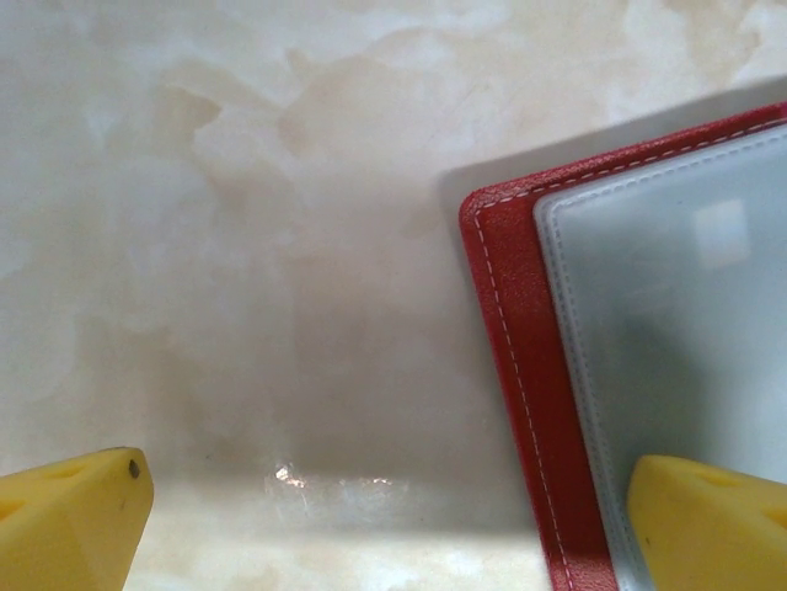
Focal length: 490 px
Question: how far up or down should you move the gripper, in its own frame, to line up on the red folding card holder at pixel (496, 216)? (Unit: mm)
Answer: 46 millimeters up.

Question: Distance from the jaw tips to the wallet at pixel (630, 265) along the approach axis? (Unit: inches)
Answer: 0.6 inches.

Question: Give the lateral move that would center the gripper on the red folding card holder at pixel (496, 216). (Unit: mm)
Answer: 20 millimeters right.

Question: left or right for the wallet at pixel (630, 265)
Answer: Right.

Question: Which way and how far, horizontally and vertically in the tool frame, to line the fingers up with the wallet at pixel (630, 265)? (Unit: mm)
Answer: 45 millimeters right / 38 millimeters up.

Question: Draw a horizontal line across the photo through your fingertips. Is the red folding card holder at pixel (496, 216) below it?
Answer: No.

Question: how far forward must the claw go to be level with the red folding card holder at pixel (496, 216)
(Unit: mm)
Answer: 21 millimeters.

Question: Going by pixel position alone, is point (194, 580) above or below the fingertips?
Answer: Below.

